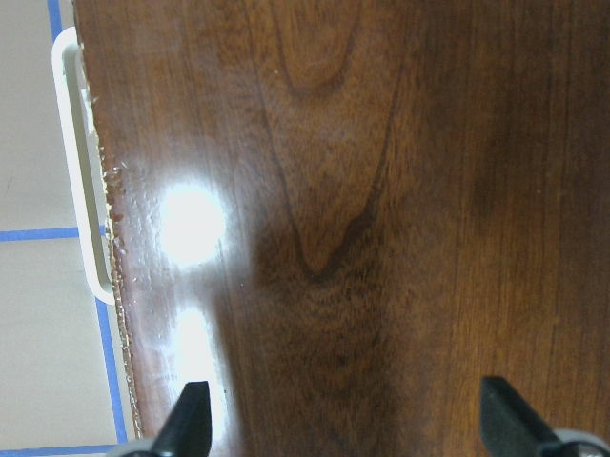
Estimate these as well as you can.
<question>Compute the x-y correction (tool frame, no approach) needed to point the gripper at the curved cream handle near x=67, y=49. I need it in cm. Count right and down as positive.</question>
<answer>(-15.1, -15.0)</answer>
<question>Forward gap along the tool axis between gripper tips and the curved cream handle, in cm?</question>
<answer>10.9</answer>
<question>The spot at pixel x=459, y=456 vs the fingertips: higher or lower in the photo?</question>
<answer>lower</answer>
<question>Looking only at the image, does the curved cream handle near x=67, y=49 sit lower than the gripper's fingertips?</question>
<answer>no</answer>
